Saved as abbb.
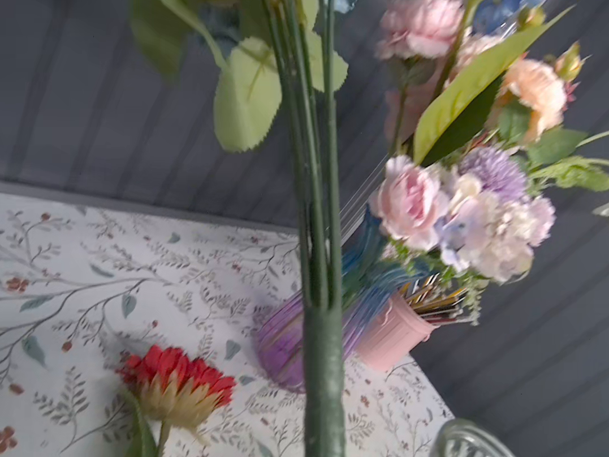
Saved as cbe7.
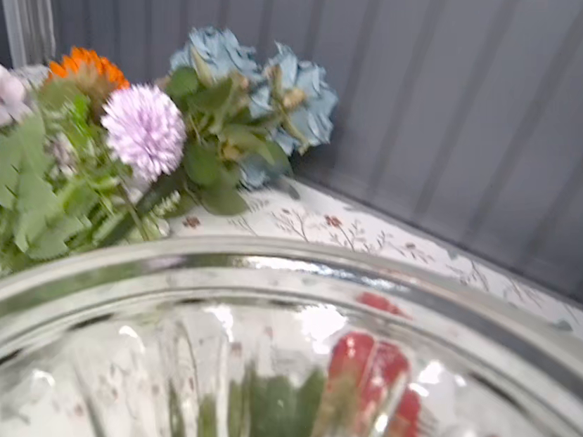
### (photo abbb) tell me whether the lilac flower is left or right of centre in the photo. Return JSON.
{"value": "right"}

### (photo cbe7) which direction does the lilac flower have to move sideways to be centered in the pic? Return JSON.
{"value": "right"}

